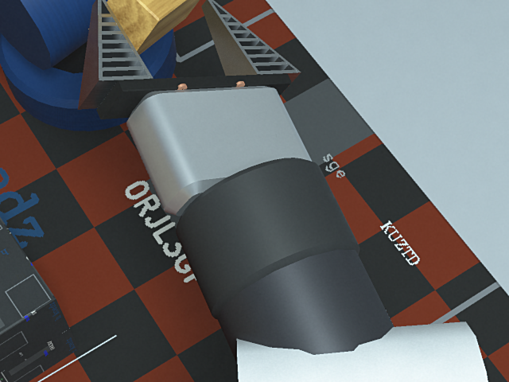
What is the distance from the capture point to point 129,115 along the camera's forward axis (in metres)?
0.513

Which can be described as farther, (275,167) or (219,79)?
(219,79)

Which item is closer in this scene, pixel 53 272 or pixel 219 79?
pixel 219 79

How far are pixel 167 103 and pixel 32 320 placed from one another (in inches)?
6.86

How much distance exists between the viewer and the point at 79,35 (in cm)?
66.3

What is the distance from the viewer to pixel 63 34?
65.2cm

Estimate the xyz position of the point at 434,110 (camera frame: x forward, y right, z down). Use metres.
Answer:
(1.472, 0.231, -0.104)

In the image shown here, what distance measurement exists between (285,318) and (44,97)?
31.7 cm

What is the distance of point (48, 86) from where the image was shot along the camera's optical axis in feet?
2.364

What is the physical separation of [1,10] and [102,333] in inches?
7.85

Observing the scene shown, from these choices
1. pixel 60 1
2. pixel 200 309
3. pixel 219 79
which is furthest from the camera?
pixel 200 309

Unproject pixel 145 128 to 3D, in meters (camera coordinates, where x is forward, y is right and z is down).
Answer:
(0.497, -0.047, -0.027)

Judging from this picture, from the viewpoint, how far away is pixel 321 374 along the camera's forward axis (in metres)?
0.442

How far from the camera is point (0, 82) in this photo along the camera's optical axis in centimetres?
76.5

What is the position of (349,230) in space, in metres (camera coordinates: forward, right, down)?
(0.490, 0.041, 0.017)

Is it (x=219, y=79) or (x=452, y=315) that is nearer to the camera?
(x=219, y=79)

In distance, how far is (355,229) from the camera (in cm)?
70.6

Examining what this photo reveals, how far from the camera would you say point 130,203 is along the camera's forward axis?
2.359 ft

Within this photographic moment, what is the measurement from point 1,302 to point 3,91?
202 millimetres

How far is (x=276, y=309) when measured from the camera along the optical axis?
461 millimetres

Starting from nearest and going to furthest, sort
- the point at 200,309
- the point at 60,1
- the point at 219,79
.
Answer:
the point at 219,79 < the point at 60,1 < the point at 200,309

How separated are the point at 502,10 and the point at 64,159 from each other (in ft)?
3.130

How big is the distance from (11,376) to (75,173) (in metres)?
0.146
